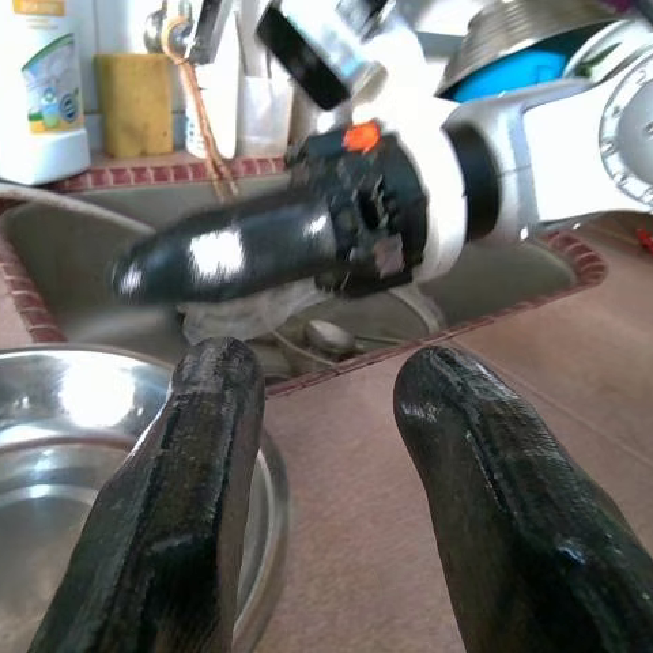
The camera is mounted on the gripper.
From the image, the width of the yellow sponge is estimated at 0.064 m.
